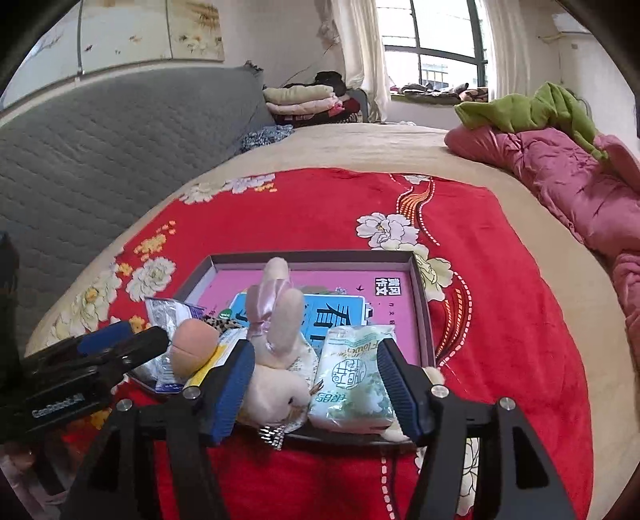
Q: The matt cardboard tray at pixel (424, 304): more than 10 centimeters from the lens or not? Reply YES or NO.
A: YES
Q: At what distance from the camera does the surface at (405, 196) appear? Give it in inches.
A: 18 inches
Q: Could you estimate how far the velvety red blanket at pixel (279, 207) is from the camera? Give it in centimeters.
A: 47 centimeters
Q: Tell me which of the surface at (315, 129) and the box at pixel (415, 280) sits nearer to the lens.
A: the box at pixel (415, 280)
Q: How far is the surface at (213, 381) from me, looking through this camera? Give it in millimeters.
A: 82 millimeters
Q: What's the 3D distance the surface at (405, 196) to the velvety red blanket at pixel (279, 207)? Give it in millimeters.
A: 252 millimeters
